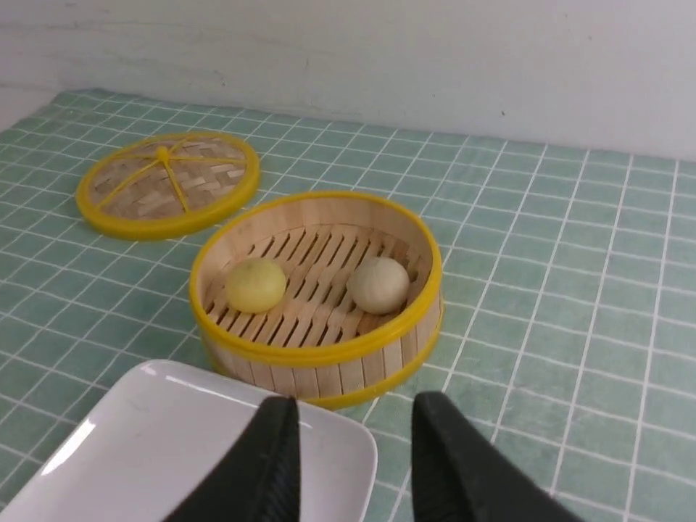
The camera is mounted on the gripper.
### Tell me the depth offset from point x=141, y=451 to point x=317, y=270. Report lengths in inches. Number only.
4.6

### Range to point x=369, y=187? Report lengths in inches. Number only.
30.6

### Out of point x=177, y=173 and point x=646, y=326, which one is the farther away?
point x=177, y=173

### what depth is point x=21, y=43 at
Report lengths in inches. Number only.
43.1

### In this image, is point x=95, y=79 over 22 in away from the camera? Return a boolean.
True

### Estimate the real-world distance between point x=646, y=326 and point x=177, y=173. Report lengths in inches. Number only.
20.8

